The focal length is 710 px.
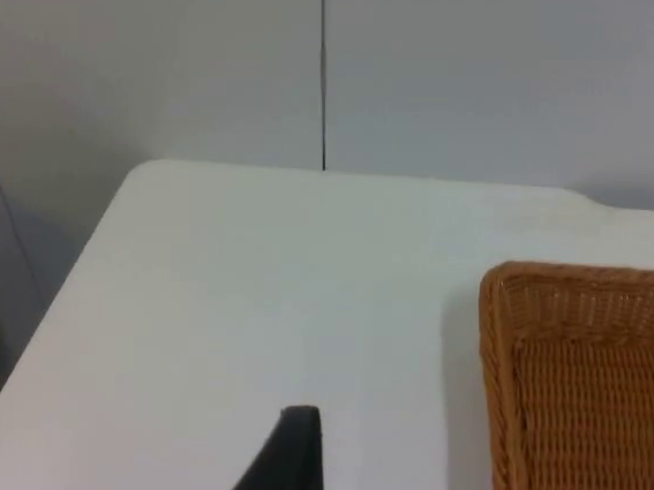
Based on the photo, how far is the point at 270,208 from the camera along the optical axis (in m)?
0.721

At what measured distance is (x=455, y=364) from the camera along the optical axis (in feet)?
1.863

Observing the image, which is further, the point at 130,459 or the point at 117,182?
the point at 117,182

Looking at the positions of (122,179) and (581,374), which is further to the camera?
(122,179)

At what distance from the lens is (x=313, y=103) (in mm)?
727

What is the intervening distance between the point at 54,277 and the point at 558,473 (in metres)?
0.658

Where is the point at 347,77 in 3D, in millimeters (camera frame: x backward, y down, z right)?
(-706, -166, 21)

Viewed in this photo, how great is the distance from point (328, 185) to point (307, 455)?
2.056 feet

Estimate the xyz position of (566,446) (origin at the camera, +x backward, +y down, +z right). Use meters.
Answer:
(-0.506, 0.145, 0.172)

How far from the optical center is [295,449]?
0.133 metres

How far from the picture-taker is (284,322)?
0.598m

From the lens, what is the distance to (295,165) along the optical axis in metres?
0.779

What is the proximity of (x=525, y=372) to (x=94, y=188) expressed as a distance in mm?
513

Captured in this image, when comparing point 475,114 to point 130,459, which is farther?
point 475,114

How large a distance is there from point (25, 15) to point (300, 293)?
362mm

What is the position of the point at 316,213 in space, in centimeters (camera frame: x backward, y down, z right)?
(-71.5, -3.2, -1.0)

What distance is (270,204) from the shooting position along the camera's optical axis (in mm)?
724

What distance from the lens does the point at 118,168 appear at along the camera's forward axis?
2.579 feet

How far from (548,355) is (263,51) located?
1.263ft

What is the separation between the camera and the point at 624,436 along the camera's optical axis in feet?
1.687

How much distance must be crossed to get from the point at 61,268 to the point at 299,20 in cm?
44.3
